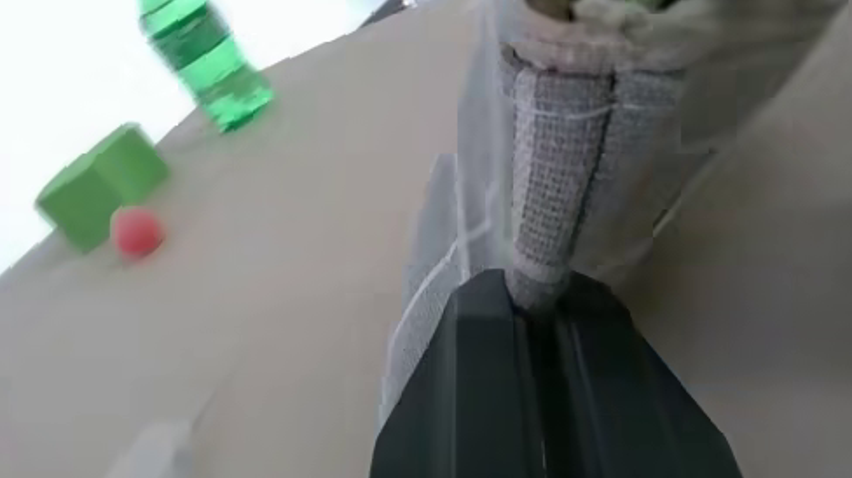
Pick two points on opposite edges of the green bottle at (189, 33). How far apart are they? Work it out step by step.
True size ≈ 5.9 cm
Edges: (161, 55), (216, 14)
Size in the image = √((216 − 161)² + (55 − 14)²) = 69 px
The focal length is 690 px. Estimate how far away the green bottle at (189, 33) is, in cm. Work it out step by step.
Distance = focal length × true size / size in the image = 690 × 5.9 / 69 = 59.0 cm
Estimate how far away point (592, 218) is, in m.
0.073
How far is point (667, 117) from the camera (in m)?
0.066
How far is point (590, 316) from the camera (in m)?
0.075
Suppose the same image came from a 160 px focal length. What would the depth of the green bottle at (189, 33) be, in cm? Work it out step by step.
Distance = focal length × true size / size in the image = 160 × 5.9 / 69 = 13.7 cm
